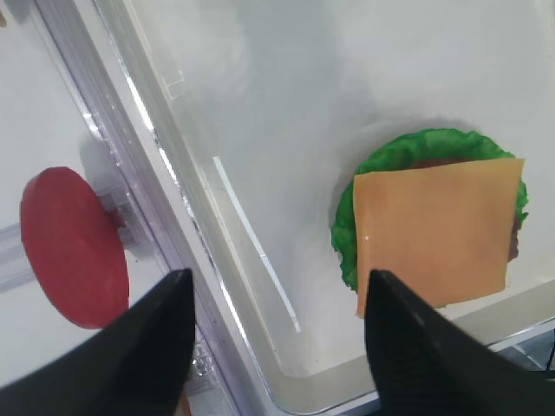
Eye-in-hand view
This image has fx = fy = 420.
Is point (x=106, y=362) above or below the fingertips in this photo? In the photo, point (x=106, y=362) is below the fingertips.
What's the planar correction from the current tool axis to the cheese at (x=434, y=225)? You'd move 8.2 cm to the right and 3.0 cm down.
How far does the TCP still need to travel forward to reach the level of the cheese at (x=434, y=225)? Estimated 9.8 cm.
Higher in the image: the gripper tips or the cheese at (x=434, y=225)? The cheese at (x=434, y=225) is higher in the image.
